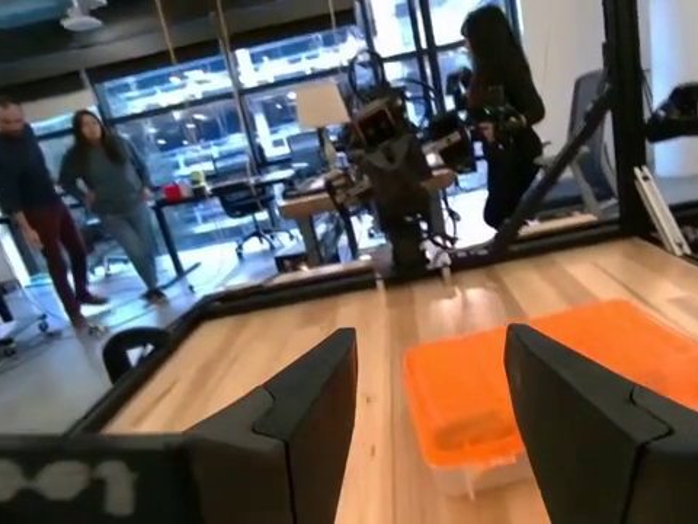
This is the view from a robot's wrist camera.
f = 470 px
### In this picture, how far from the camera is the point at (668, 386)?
28.8 cm

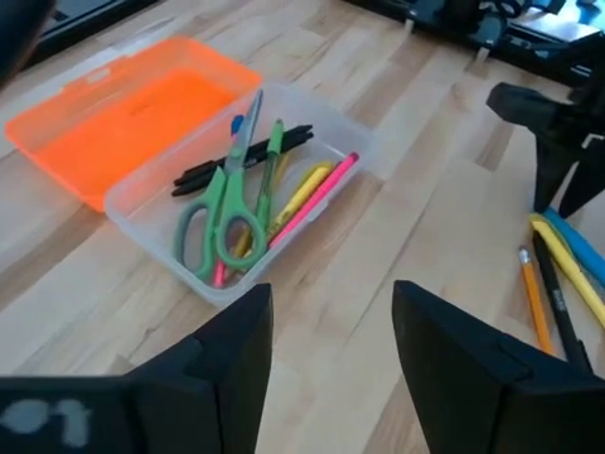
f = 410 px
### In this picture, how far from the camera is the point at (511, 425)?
5.8 cm

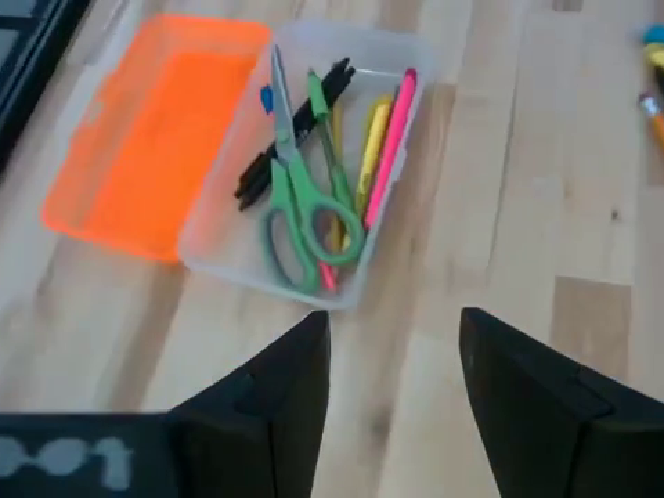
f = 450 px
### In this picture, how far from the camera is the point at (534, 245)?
29.8 cm

